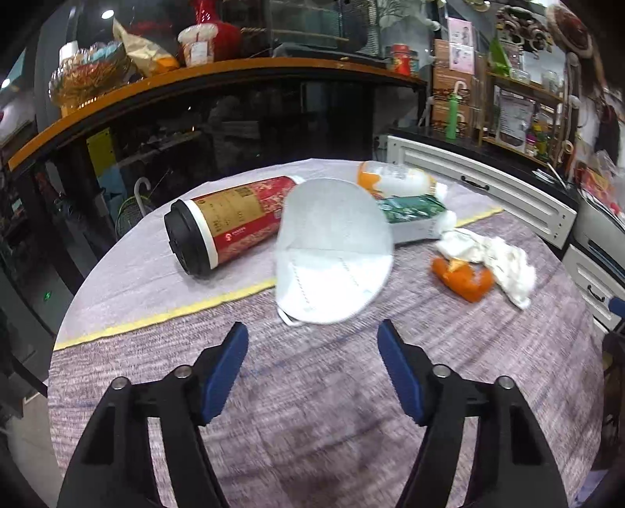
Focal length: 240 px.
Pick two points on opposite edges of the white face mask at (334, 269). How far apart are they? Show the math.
Actual span ≈ 12.2 cm
Edges: (334, 179), (334, 322)
Apparent span = 322 - 179 = 143 px
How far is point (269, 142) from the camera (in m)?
1.590
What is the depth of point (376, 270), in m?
0.235
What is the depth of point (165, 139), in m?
1.235
